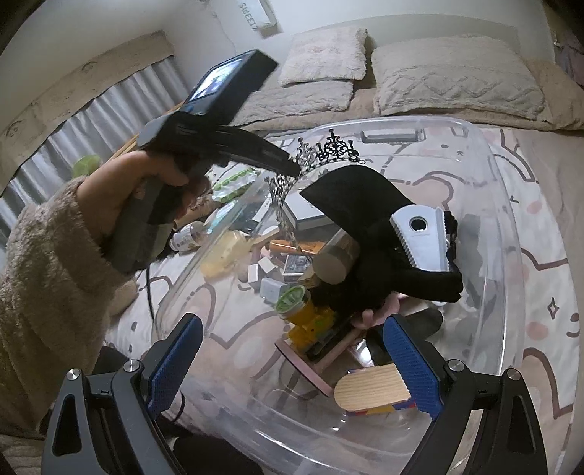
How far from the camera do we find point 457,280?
0.191 meters

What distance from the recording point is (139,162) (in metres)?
0.127

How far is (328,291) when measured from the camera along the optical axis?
300 mm

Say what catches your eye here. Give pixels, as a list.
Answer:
- clear plastic tub [509, 232]
- fluffy beige sleeve [35, 293]

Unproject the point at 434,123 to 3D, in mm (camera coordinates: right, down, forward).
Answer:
(189, -156, 247)

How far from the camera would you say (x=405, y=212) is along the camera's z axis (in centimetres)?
33.0

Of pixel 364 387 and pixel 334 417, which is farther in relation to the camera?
pixel 334 417

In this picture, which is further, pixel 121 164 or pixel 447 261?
pixel 447 261

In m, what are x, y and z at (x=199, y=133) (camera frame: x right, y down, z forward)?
(-0.062, -0.071, 0.140)

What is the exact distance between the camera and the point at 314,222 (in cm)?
42.2

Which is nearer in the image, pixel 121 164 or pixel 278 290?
pixel 121 164

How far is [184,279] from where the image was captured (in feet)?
0.688

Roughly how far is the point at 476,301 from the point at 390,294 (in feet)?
0.467

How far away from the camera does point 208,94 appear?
14.8 centimetres

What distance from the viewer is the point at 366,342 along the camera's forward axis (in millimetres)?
248

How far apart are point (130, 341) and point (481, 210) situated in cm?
83.1

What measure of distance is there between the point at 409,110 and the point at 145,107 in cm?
144.7

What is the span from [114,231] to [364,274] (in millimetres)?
268
